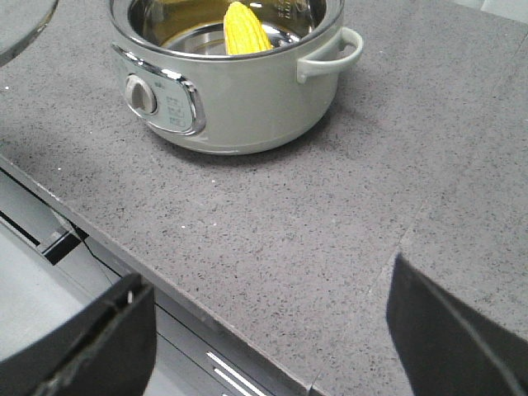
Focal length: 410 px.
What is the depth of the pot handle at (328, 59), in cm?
38.3
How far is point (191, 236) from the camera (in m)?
0.39
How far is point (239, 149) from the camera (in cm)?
41.9
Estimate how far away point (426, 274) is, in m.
0.36
